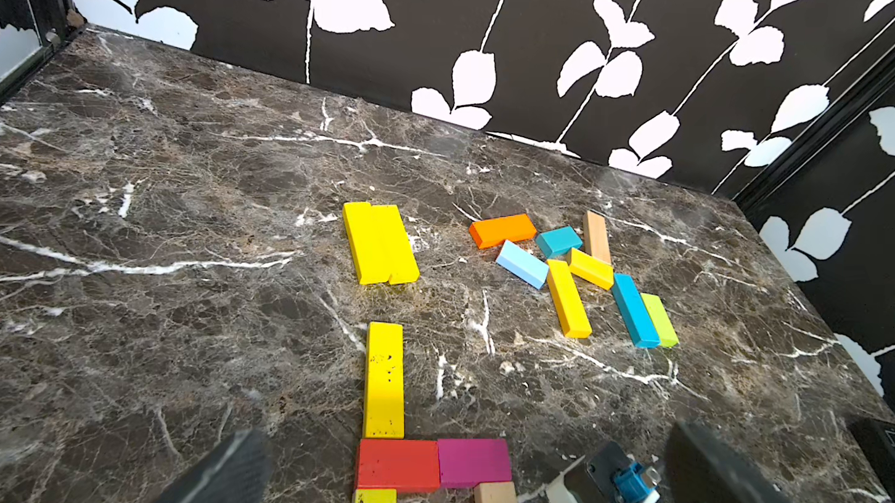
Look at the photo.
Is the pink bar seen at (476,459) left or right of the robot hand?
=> right
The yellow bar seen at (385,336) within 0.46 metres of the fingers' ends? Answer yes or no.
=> yes
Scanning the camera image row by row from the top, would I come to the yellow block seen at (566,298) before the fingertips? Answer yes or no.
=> yes
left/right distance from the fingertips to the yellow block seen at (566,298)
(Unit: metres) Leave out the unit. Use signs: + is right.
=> 0.123
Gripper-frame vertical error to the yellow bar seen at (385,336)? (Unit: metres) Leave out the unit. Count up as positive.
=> -0.169
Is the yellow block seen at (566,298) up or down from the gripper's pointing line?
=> down
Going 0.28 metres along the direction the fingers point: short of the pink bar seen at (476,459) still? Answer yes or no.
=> no
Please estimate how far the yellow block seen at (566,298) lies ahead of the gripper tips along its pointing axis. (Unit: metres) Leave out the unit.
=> 0.320
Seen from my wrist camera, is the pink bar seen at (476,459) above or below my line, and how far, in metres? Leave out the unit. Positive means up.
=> -0.221
